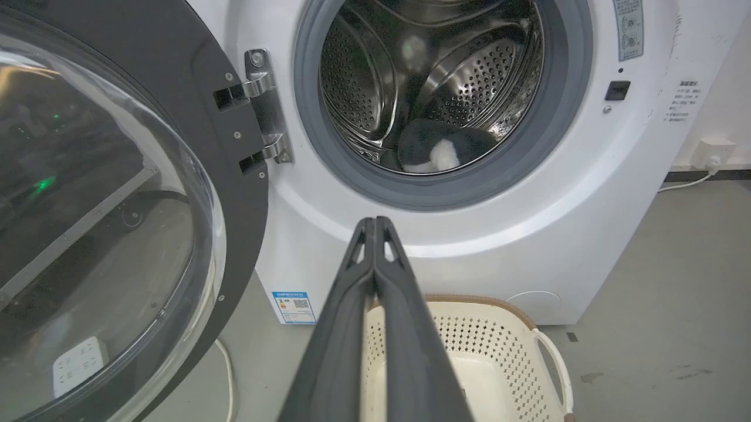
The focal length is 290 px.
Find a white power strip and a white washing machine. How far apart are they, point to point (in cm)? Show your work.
White power strip: pixel (82, 361), depth ≈ 24.9 cm
White washing machine: pixel (207, 118), depth ≈ 27.1 cm
Difference in the image plane ≈ 25.3 cm
Depth difference = 27.1 - 24.9 = 2.2 cm
Distance = √(difference in the image plane² + depth difference²) = √(25.3² + 2.2²) = 25.4 cm
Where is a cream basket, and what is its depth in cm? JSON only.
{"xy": [491, 336], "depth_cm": 51.8}
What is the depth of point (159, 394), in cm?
24.0
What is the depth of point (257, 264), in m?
0.499
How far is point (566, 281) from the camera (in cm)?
48.1
